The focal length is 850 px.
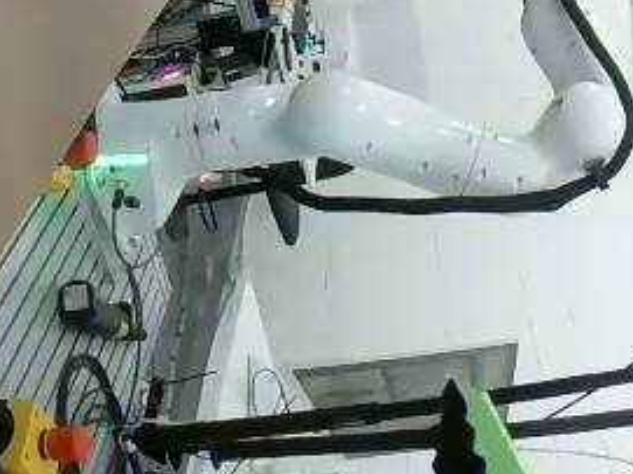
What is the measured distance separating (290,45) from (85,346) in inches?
86.56

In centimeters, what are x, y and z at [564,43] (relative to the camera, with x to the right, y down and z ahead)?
(33.7, -25.4, 108.8)

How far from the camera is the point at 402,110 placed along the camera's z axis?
105.2 centimetres

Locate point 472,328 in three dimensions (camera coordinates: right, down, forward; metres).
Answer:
(0.753, 0.429, 3.991)

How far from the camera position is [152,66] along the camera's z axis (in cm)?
309.5

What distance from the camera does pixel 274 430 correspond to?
0.87 meters

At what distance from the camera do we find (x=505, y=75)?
455.0cm

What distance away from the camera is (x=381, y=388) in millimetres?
1294

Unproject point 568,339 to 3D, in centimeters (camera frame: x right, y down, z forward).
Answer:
(116.9, 46.4, 377.3)

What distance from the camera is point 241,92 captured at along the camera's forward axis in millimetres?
1112

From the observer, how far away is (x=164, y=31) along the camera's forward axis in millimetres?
2952

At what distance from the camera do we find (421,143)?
1052 millimetres

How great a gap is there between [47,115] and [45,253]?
0.995 ft

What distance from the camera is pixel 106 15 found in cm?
88.4

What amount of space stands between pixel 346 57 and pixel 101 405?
2396 mm
